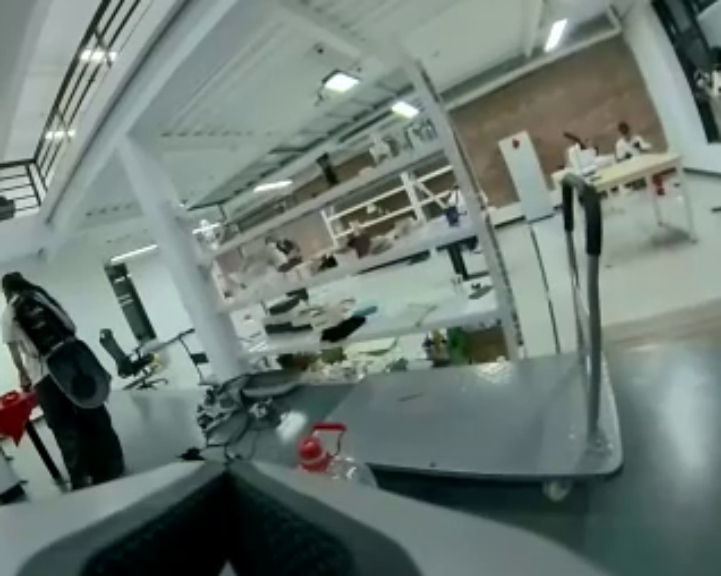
Next: depth of point [91, 393] minus depth of the jug located at [325, 452].
a. 60 cm
b. 33 cm
Answer:
a
Q: distance between the jug located at [325, 452] and point [91, 393]?
a. 37 cm
b. 59 cm
c. 150 cm
d. 94 cm
Answer:
c
i need the depth for point [64, 159]
a. 247 cm
b. 520 cm
Answer:
a
Order the cart located at [477, 413] and point [325, 339] by distance to the camera: which is closest?
a. point [325, 339]
b. the cart located at [477, 413]
Answer:
b
Looking at this photo, what's the depth of point [216, 250]?
a. 129 cm
b. 233 cm
Answer:
b
Tell me if point [168, 21] is beyond 80 cm from the camera.
a. No
b. Yes
Answer:
b
